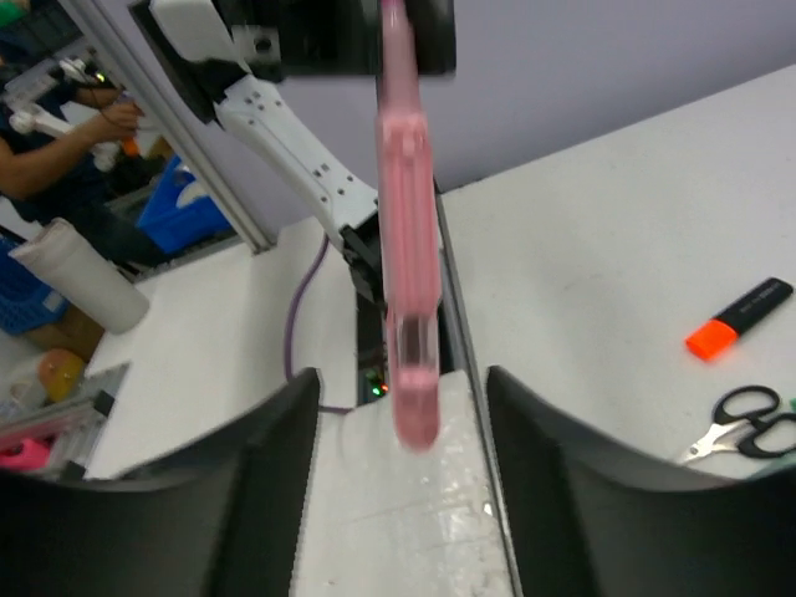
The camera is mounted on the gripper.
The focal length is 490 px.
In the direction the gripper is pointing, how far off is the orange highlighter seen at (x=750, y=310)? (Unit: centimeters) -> 18.4cm along the approach axis.
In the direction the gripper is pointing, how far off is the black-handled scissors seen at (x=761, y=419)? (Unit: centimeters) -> 8.8cm along the approach axis.
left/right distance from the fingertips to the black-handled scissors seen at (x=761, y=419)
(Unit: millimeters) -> 272mm right, more or less.
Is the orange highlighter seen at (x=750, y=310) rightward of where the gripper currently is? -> Yes.
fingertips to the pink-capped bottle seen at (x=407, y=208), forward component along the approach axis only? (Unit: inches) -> I'd say 0.4in.
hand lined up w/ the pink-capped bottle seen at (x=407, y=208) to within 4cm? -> No.
